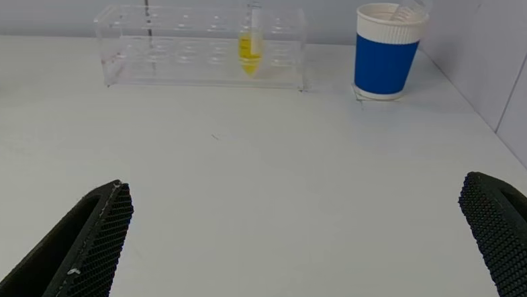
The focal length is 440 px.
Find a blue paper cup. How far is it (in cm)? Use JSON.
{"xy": [389, 37], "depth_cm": 45.6}
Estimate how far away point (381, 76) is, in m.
0.487
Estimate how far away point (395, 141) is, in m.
0.438
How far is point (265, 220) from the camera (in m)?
0.334
